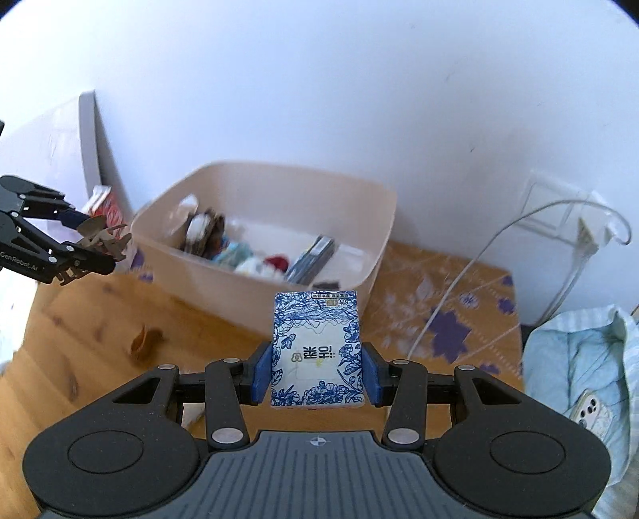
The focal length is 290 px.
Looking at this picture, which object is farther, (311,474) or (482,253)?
(482,253)

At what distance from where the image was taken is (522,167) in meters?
0.303

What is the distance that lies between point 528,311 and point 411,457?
1.672 ft

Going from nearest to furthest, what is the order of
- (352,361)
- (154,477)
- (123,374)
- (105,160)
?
(154,477)
(352,361)
(123,374)
(105,160)

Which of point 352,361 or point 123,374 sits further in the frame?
point 123,374

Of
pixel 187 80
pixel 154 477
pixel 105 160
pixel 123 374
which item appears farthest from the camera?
pixel 105 160

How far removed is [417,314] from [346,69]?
32.7 centimetres

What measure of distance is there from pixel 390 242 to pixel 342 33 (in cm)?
31.3

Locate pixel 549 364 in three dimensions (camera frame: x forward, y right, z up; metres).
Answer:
(0.301, 0.336, -0.135)

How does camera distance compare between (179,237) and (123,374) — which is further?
(179,237)

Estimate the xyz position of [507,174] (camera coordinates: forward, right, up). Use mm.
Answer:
(319, 262, 131)

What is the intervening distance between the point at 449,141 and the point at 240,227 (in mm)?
347

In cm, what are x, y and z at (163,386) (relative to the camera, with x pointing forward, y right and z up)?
(7.0, -4.3, -3.3)

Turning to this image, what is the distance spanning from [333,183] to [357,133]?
0.257 ft

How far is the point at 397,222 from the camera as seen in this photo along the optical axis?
0.428 metres

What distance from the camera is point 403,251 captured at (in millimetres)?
424

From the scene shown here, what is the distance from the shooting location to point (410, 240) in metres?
0.437

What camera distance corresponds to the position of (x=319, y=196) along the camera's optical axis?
40.3 centimetres

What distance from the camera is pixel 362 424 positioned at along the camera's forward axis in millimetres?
256

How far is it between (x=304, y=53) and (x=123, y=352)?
0.460 meters

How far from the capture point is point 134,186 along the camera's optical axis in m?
0.546

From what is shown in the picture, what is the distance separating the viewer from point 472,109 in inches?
11.29

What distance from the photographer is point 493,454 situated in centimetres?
4.1
